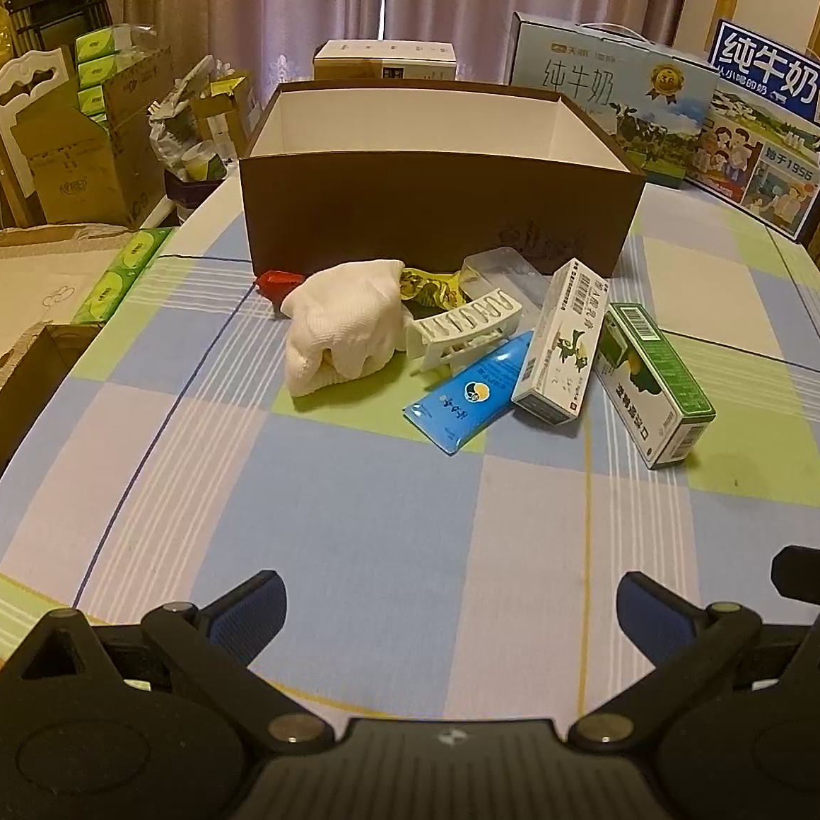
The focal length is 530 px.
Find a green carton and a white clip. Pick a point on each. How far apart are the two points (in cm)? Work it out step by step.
Green carton: pixel (657, 386), depth: about 32.5 cm
White clip: pixel (466, 326), depth: about 35.6 cm
Difference across the image: about 13.1 cm
Depth difference = 35.6 - 32.5 = 3.1 cm
Straight-line distance = sqrt(difference across the image^2 + depth difference^2) = sqrt(13.1^2 + 3.1^2) = 13.5 cm
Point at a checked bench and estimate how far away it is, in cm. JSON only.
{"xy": [353, 510], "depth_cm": 30.6}
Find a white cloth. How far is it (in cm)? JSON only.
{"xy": [343, 329], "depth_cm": 31.3}
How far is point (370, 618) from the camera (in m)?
0.268
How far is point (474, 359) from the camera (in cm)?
38.1
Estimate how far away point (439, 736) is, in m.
0.059
